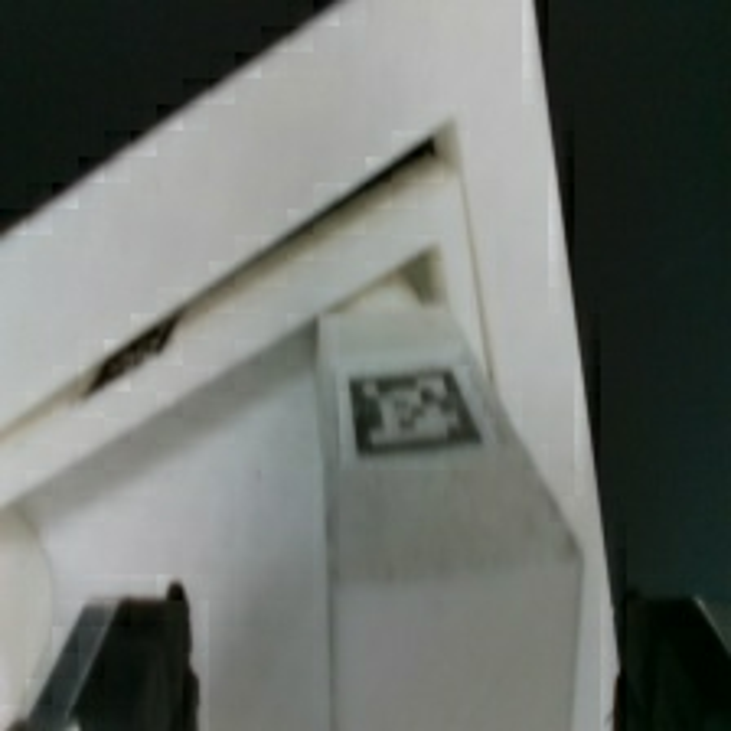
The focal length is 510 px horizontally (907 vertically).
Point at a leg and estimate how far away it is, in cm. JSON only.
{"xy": [419, 458], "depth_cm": 7.7}
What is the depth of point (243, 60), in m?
0.13
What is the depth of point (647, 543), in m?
0.17
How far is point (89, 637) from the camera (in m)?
0.07
